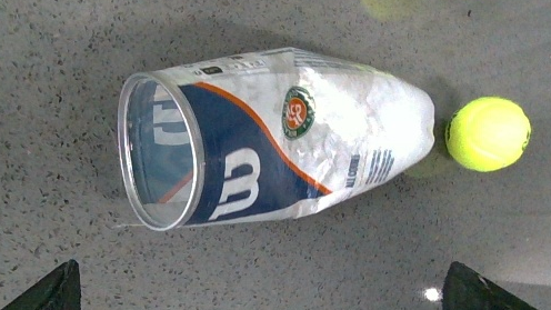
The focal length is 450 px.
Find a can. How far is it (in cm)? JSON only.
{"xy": [276, 133], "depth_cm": 20.5}
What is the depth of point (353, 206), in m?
0.341
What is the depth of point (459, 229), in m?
0.427
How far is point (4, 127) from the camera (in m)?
0.207
